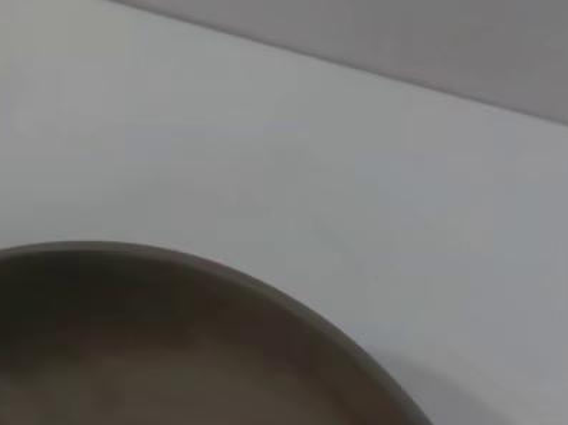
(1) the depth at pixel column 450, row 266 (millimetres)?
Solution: 352
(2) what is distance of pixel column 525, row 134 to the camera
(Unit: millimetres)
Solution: 390
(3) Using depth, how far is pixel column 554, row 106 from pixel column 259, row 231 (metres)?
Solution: 0.144
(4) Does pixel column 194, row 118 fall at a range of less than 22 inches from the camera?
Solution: yes
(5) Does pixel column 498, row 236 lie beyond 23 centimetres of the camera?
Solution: yes
